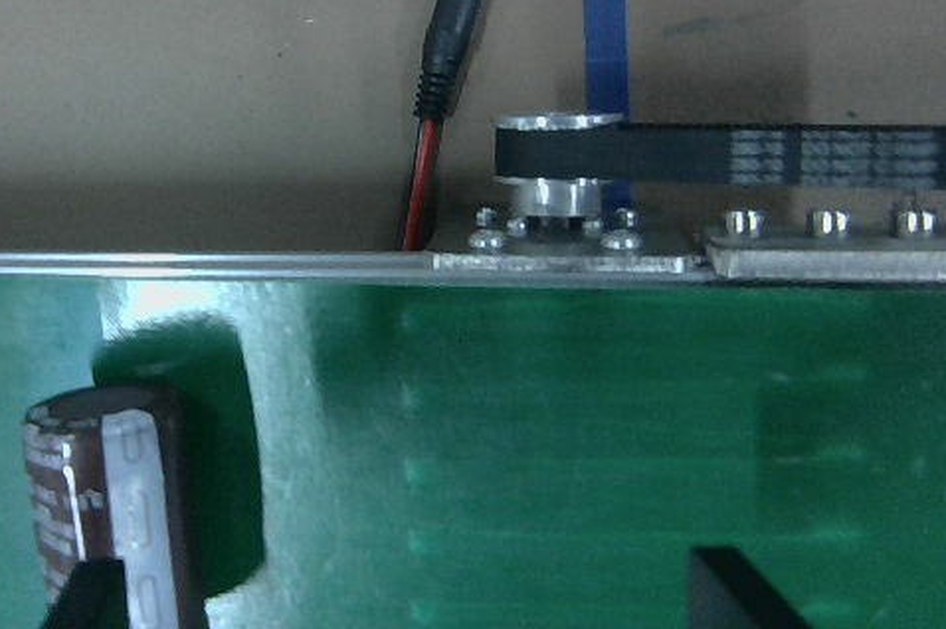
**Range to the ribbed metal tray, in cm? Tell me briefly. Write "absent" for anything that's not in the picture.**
absent

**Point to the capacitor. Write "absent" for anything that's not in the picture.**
column 111, row 521

